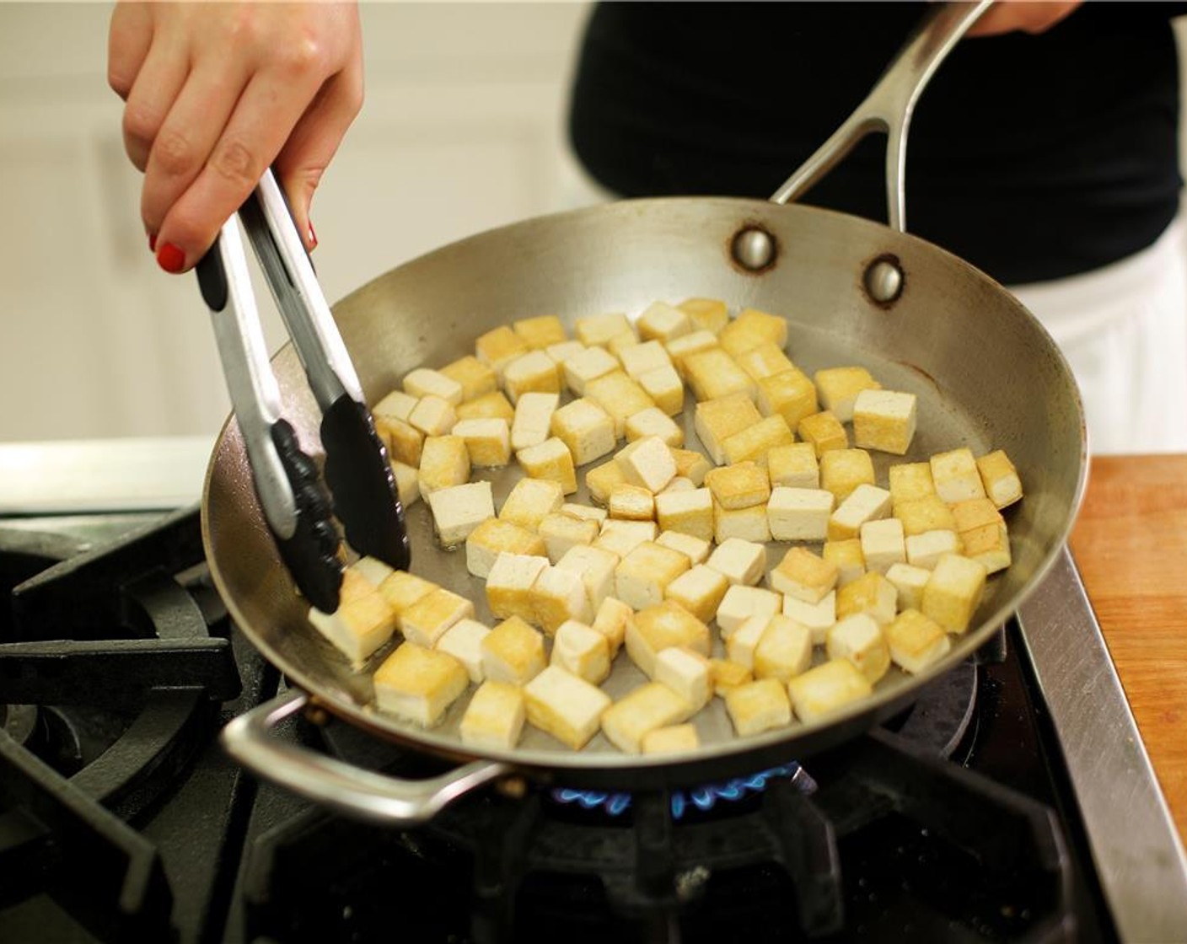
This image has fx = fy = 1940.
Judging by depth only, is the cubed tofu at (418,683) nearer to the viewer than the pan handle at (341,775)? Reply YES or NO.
NO

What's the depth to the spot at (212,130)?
24.5 inches

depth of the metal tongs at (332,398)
25.9 inches

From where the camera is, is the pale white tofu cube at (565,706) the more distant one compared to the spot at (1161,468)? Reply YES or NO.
NO

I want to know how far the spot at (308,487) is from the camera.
24.8 inches

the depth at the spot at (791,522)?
28.4 inches

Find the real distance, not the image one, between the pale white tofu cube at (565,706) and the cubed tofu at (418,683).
2.0 inches

